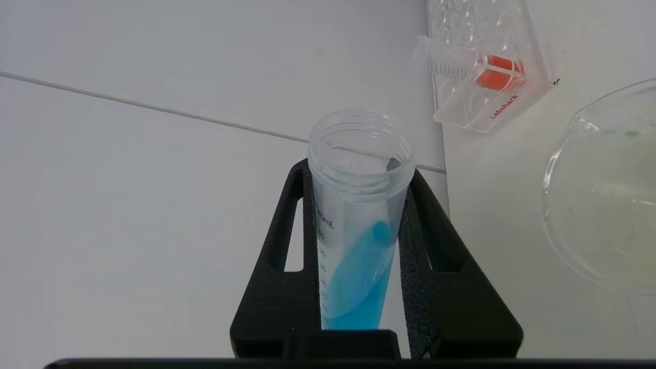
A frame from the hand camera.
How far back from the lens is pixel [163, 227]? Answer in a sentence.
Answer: Pixel [163, 227] has a depth from the camera of 0.336 metres.
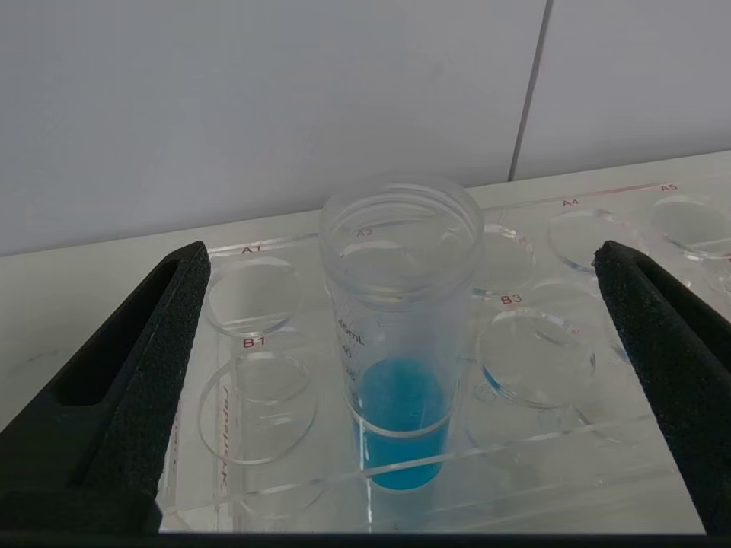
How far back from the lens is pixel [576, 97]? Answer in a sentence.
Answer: Pixel [576, 97] has a depth from the camera of 0.273 metres.
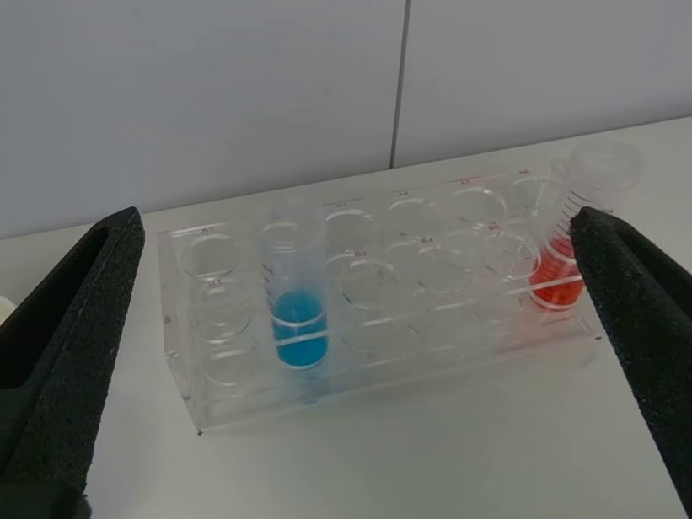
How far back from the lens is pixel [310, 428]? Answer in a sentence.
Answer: Pixel [310, 428] has a depth from the camera of 0.308 metres.
